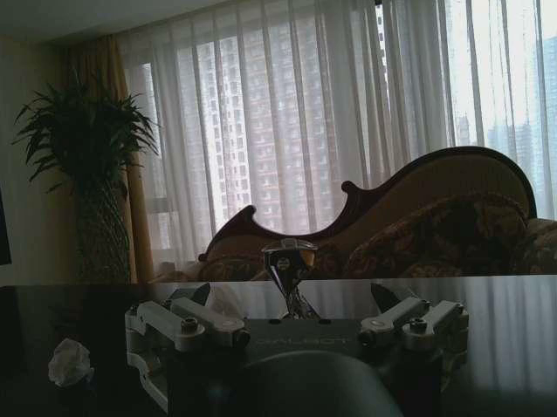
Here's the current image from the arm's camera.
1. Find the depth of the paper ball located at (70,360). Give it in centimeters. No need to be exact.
29 centimeters.
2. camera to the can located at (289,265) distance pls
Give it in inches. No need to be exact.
12 inches.
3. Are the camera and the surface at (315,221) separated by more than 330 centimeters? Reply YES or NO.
NO.
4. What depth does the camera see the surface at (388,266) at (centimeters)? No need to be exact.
139 centimeters.
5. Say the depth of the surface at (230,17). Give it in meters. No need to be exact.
2.45 meters.
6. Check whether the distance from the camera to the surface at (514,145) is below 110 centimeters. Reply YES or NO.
NO.
